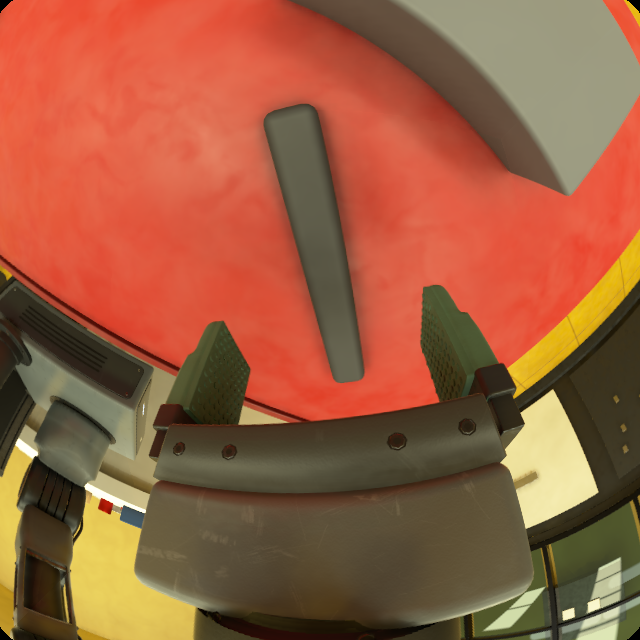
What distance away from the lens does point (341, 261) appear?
162 millimetres

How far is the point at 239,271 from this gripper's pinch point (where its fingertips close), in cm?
8.9

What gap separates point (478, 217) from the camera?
151 millimetres

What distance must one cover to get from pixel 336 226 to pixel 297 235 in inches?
0.92

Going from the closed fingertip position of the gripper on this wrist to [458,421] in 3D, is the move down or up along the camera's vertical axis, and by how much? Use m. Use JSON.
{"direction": "down", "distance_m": 0.018}

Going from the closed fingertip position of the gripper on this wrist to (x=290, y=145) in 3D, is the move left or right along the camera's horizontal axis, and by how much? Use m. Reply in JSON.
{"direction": "left", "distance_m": 0.018}

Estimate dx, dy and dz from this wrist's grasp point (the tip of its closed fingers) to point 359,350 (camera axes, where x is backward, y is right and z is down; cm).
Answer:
(-8.2, 2.9, 1.8)

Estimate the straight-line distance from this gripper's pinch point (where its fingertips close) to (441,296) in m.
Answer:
0.057

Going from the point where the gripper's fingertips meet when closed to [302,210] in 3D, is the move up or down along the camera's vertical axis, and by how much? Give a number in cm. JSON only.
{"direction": "up", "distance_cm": 6.8}

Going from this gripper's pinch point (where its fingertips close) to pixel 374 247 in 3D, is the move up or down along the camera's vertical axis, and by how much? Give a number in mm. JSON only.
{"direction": "up", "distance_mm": 55}

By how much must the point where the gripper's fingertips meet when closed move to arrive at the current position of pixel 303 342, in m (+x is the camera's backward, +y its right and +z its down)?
(-0.094, -0.017, 0.012)

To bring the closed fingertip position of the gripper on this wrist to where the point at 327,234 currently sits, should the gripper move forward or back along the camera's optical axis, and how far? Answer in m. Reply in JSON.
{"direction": "forward", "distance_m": 0.019}

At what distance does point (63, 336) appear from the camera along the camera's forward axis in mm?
255

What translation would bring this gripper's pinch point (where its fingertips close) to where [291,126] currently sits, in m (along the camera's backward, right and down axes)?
(0.021, -0.018, -0.105)

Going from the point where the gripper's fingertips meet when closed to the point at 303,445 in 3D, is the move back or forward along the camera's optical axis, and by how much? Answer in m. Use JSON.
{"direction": "back", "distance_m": 0.070}

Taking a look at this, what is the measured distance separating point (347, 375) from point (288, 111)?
202 mm

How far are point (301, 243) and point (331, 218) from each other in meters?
0.024

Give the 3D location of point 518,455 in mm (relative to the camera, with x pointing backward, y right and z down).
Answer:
(-1410, 1464, 999)

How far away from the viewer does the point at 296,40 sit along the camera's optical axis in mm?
87

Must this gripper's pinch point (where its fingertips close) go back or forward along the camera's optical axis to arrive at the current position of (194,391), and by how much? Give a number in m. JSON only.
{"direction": "back", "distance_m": 0.039}
